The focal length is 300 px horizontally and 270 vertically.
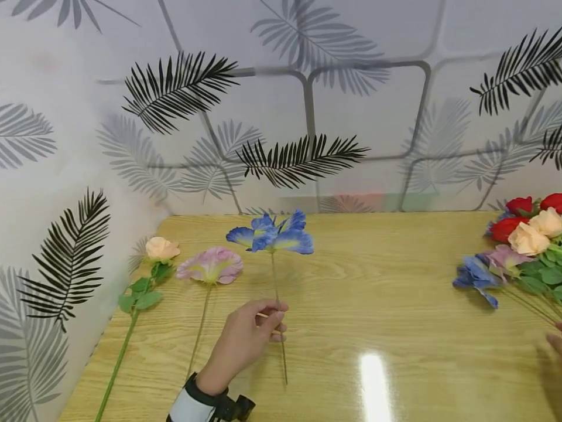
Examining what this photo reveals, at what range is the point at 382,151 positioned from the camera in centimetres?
57.6

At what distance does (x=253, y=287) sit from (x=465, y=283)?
0.417 meters

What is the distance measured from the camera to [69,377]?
51.5 cm

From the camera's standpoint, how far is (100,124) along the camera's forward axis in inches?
23.40

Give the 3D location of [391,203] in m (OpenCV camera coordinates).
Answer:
(0.261, -0.020, 0.697)

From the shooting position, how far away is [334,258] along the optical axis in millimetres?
657

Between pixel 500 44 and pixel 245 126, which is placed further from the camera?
pixel 245 126

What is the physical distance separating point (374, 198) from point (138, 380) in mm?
596

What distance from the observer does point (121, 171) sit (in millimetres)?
657

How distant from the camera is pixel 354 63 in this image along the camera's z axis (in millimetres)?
454

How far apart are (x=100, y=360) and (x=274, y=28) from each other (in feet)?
2.200

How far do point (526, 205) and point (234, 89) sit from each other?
2.090ft

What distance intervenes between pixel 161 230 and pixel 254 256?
0.932ft

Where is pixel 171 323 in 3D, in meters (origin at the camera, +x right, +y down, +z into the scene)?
(-0.210, 0.240, 0.602)

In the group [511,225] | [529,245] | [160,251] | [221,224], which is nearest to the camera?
[529,245]

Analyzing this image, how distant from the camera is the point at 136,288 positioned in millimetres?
659

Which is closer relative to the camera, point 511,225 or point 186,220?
point 511,225

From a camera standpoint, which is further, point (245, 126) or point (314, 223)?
point (314, 223)

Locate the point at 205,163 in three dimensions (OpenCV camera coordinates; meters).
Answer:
(-0.160, -0.113, 0.660)

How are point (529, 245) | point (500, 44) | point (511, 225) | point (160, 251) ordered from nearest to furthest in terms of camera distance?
1. point (500, 44)
2. point (529, 245)
3. point (511, 225)
4. point (160, 251)

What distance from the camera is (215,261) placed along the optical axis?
0.627 meters

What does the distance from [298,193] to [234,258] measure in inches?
8.41

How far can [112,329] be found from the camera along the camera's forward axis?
60.7 cm
